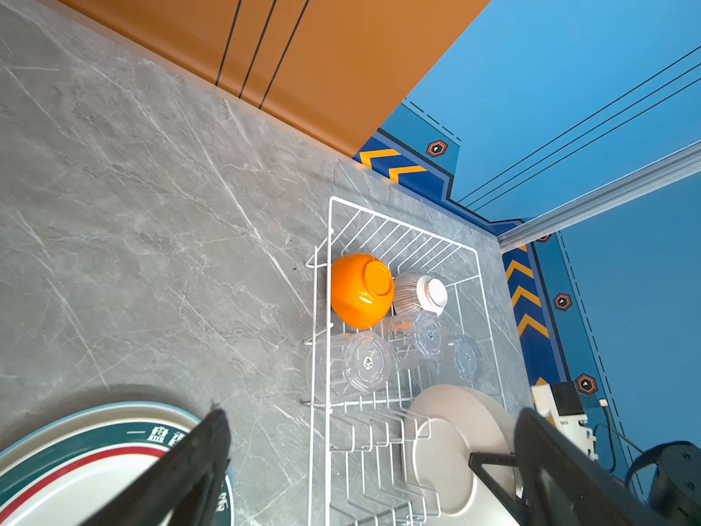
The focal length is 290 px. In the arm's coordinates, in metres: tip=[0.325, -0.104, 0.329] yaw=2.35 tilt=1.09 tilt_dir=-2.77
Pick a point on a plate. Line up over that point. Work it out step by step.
Plate: pixel (71, 466)
Spot straight below the gripper: (189, 427)
Gap right in the image ~ -0.083 m
Gap up in the image ~ -0.027 m
Image right, in the arm's axes = (cos(yaw), sin(yaw)) = (cos(2.35), sin(2.35)) = (-0.703, 0.711)
Image up, in the arm's axes = (-sin(yaw), cos(yaw)) = (-0.711, -0.703)
Move = gap right * image right + gap up * image up = -0.083 * (-0.703, 0.711) + (-0.027) * (-0.711, -0.703) = (0.078, -0.040) m
Goal = tip + move = (0.325, -0.104) + (0.078, -0.040) = (0.403, -0.144) m
Distance to move = sqrt(0.078**2 + (-0.040)**2) = 0.088 m
Lined up already (within 0.02 m)? 0.088 >= 0.02, so no
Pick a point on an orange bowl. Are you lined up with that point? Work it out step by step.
Orange bowl: pixel (363, 282)
Spot straight below the gripper: (189, 427)
Gap right in the image ~ 0.165 m
Gap up in the image ~ 0.171 m
Image right, in the arm's axes = (cos(yaw), sin(yaw)) = (cos(2.35), sin(2.35)) = (-0.703, 0.711)
Image up, in the arm's axes = (-sin(yaw), cos(yaw)) = (-0.711, -0.703)
Move = gap right * image right + gap up * image up = 0.165 * (-0.703, 0.711) + 0.171 * (-0.711, -0.703) = (-0.238, -0.003) m
Goal = tip + move = (0.325, -0.104) + (-0.238, -0.003) = (0.087, -0.107) m
Distance to move = sqrt((-0.238)**2 + (-0.003)**2) = 0.238 m
Lined up (within 0.02 m)? 0.238 >= 0.02, so no
